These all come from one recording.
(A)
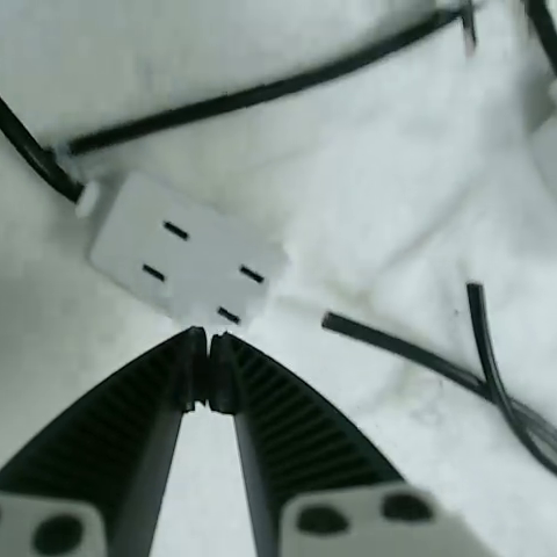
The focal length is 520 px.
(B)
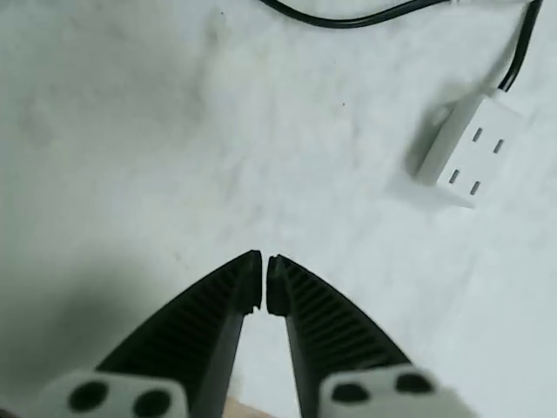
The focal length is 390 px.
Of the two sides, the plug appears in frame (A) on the left.
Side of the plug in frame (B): right.
